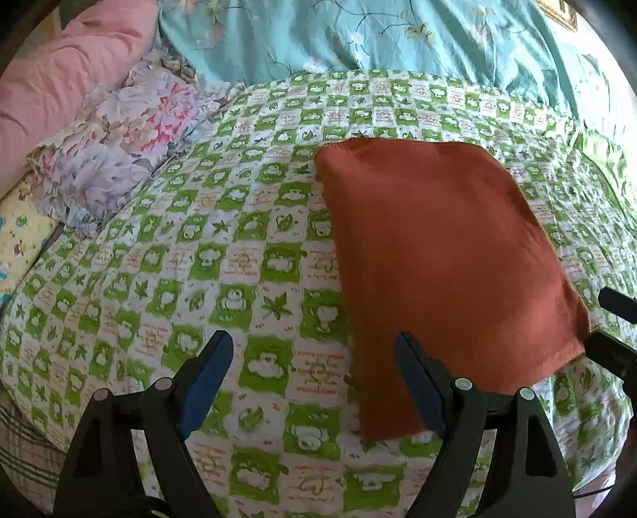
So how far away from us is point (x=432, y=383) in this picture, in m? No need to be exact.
Depth: 0.07 m.

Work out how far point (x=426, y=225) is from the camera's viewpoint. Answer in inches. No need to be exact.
Point (x=426, y=225) sits about 7 in away.

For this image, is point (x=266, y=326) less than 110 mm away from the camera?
No.

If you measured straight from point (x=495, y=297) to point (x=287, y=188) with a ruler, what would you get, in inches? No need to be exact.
They're about 10 in apart.

